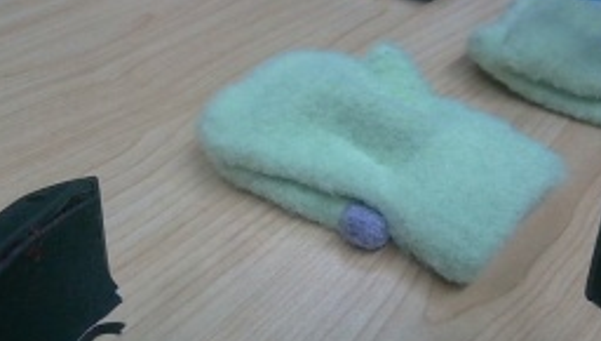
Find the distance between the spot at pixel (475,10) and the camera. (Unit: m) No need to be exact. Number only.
0.28

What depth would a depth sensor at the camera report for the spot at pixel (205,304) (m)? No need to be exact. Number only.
0.15

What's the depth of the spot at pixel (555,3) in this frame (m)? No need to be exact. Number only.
0.22

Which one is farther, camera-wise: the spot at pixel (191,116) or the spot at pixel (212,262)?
spot at pixel (191,116)

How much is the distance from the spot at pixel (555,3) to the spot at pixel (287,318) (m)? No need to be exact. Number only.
0.18

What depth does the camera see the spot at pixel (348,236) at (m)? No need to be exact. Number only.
0.16

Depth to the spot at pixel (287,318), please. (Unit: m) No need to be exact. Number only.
0.14

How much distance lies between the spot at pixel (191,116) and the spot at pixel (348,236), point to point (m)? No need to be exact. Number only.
0.09

